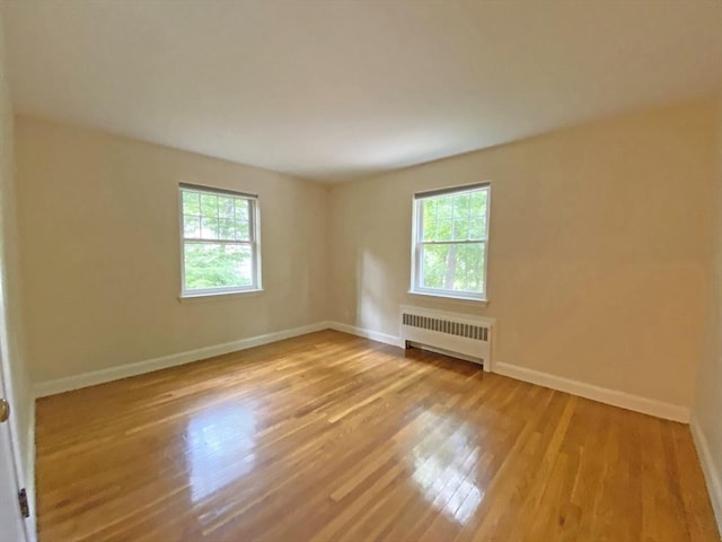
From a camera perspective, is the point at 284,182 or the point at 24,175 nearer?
the point at 24,175

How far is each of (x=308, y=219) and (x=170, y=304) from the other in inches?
88.2

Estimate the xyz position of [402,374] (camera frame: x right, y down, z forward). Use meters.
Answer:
(0.43, 1.09, 3.32)

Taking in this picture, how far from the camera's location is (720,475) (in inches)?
64.1

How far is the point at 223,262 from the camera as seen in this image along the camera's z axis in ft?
13.2

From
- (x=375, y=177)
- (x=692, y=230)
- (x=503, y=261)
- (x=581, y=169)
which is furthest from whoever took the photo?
(x=375, y=177)

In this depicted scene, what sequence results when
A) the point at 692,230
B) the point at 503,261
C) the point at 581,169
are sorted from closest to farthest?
the point at 692,230
the point at 581,169
the point at 503,261

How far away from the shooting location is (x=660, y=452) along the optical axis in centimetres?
205

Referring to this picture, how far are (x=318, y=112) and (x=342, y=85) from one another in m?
0.46

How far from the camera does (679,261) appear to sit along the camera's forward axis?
2.40m

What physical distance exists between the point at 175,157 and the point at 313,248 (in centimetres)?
221

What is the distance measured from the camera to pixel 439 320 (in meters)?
3.80

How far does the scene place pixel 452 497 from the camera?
1.65m

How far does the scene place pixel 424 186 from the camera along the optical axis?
12.9 feet

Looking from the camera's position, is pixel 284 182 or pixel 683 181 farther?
pixel 284 182

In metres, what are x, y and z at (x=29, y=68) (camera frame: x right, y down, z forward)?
(-2.05, -1.25, 1.95)

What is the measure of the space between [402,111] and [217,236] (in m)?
2.71

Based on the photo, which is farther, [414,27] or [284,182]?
[284,182]

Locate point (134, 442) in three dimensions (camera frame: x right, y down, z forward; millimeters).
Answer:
(-1521, 1149, 2115)

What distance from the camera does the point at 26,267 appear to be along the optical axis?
8.70ft

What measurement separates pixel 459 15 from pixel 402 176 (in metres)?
2.66

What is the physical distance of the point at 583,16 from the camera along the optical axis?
150 centimetres

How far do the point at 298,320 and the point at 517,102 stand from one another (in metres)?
3.87
